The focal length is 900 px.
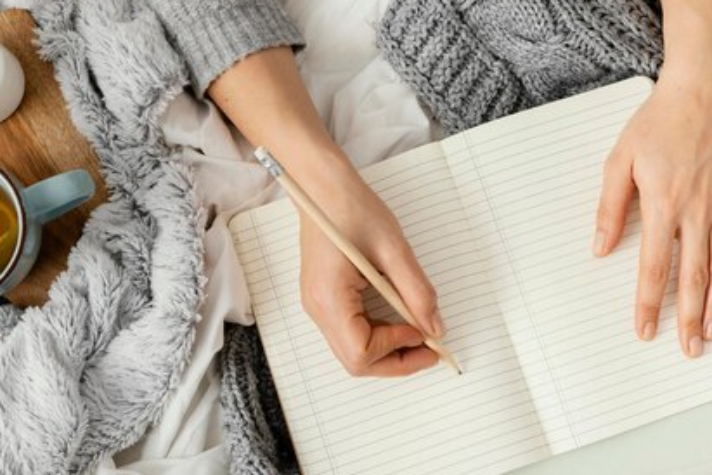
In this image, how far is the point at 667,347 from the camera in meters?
0.75

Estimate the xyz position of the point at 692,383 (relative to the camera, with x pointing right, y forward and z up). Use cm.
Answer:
(28, 75, -12)

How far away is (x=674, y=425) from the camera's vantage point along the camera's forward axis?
75 cm

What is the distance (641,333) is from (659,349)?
0.07ft

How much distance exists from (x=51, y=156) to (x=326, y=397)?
1.03 feet

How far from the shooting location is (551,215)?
77cm

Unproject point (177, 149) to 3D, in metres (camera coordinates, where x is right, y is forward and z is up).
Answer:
(-0.16, 0.81, 0.08)

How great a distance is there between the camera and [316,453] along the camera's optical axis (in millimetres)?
749

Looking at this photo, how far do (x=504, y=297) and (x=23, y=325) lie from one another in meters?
0.40

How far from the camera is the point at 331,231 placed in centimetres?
65

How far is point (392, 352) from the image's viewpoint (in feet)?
2.38

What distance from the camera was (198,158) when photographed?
2.64 ft

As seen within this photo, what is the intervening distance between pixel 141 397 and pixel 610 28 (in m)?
0.52

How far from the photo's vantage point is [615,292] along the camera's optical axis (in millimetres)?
760

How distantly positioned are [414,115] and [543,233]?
166 mm

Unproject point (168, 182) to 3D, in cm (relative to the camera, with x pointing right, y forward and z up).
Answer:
(-16, 77, 5)

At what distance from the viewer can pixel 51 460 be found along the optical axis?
0.71 metres

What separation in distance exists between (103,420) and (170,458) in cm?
7
